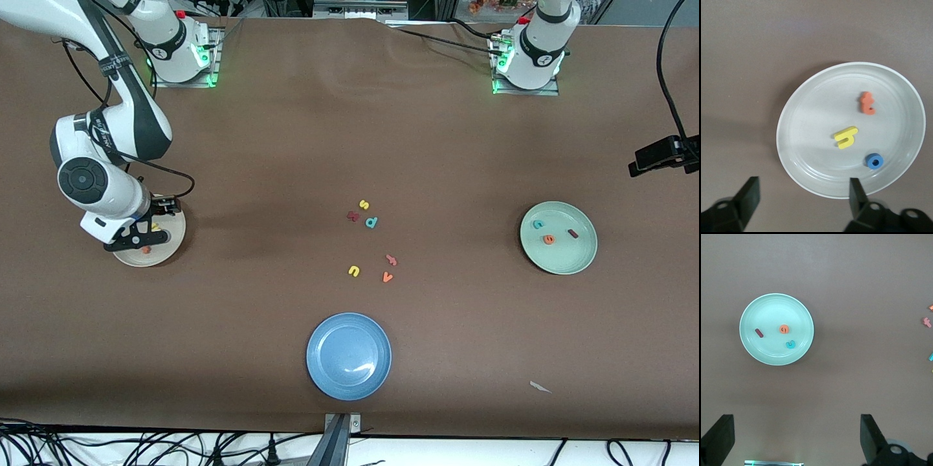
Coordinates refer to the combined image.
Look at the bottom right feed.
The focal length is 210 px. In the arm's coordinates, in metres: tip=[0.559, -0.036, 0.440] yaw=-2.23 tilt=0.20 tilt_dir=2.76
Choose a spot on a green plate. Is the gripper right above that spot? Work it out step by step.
Green plate: at (752, 352)
Where the gripper would land: (798, 316)
Error right in the image ≈ -0.131 m
Error up in the image ≈ -0.091 m
Image right, in the arm's axes = (cos(yaw), sin(yaw)) = (cos(-2.23), sin(-2.23)) = (-0.612, -0.790)
Image up, in the arm's axes = (-sin(yaw), cos(yaw)) = (0.790, -0.612)
Move = error right × image right + error up × image up = -0.131 × (-0.612, -0.790) + (-0.091) × (0.790, -0.612) = (0.008, 0.159) m
Goal = tip + move = (0.559, -0.036) + (0.008, 0.159) = (0.567, 0.123) m
Distance to move = √(0.008² + 0.159²) = 0.159 m
Lined up (within 0.02 m)? 0.159 ≥ 0.02, so no
